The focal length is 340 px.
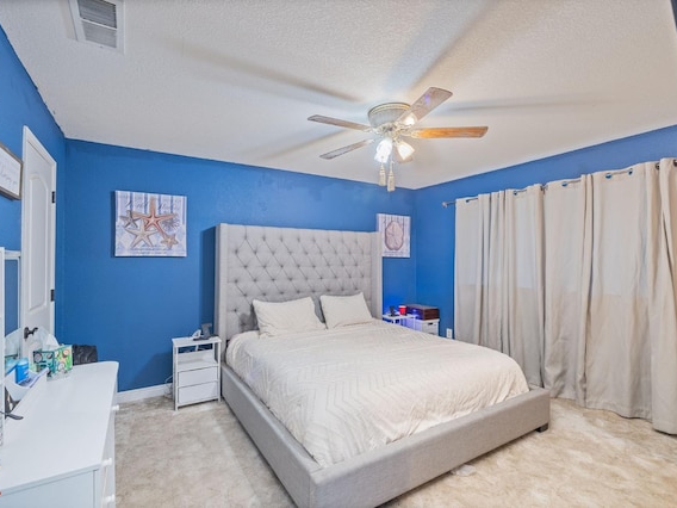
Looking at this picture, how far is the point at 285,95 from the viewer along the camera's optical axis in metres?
2.14

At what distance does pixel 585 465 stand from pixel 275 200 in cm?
342

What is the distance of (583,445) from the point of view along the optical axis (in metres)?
2.45

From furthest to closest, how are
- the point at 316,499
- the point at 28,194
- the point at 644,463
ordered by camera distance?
the point at 644,463
the point at 28,194
the point at 316,499

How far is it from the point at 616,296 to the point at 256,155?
347 centimetres

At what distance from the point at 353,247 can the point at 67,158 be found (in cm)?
294

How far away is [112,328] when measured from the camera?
2977 millimetres

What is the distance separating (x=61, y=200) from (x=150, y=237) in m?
0.73

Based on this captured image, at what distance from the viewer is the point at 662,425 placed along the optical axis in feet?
8.54

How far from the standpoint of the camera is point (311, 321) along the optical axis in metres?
3.41

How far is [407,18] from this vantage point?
1.49 meters

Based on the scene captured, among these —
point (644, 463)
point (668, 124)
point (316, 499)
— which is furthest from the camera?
point (668, 124)

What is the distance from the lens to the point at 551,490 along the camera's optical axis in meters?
1.99

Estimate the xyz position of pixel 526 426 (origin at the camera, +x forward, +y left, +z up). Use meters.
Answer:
(2.45, -1.33, -1.23)

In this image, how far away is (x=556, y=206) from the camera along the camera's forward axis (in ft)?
10.9

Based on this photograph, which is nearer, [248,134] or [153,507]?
[153,507]

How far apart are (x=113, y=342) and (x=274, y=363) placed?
67.4 inches

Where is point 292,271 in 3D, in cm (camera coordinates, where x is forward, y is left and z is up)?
(368, 51, -19)

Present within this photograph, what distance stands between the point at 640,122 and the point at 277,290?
3389mm

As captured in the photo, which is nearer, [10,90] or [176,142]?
[10,90]

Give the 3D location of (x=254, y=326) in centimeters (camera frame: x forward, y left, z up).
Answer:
(339, 86, -74)

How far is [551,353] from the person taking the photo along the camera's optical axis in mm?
3308
